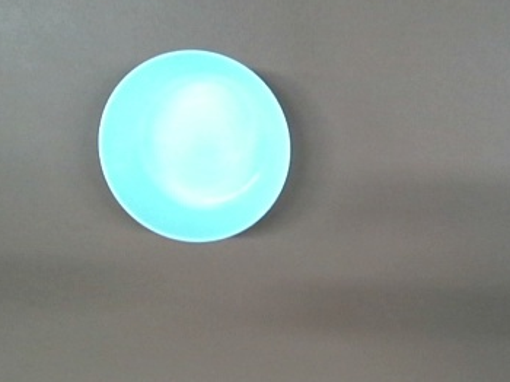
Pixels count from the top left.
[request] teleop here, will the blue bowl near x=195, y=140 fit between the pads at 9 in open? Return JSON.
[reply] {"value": true}
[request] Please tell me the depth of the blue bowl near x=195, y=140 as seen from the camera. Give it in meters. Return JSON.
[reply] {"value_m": 0.382}
